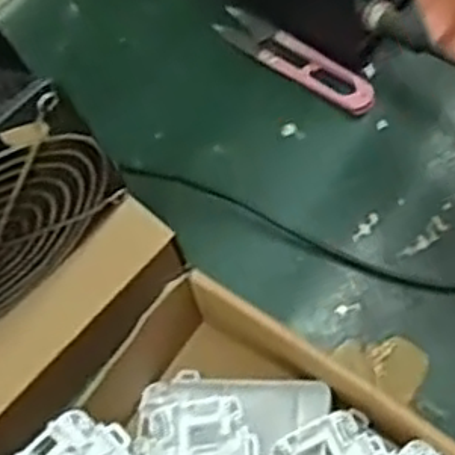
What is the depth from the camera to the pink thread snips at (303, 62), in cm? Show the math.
Opposite edges: (224, 21), (374, 105)
Physical size across the view ≈ 9.9 cm
Apparent size = √((374 - 224)² + (105 - 21)²) = 172 px
Focal length ≈ 870 px
Distance from the camera = focal length · physical size / apparent size = 870 · 9.9 / 172 = 50.1 cm
